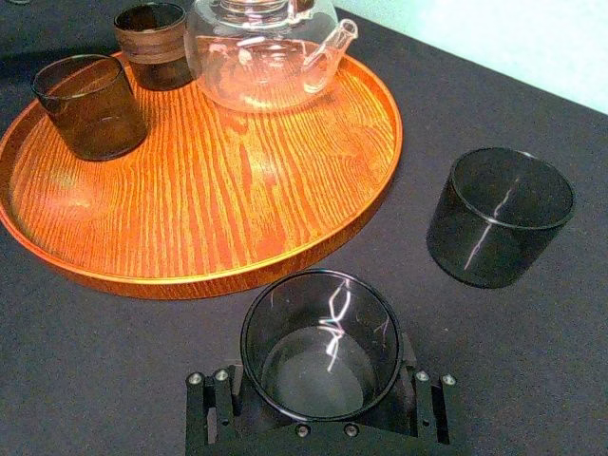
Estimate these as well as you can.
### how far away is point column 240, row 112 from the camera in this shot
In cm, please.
Roughly 34.6 cm.

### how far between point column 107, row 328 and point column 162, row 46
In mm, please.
~259 mm

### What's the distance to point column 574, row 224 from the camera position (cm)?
Approximately 26.1 cm.

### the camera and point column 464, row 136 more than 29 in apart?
No.

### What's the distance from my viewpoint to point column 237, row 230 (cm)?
Its depth is about 25.8 cm.

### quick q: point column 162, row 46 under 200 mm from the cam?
No.

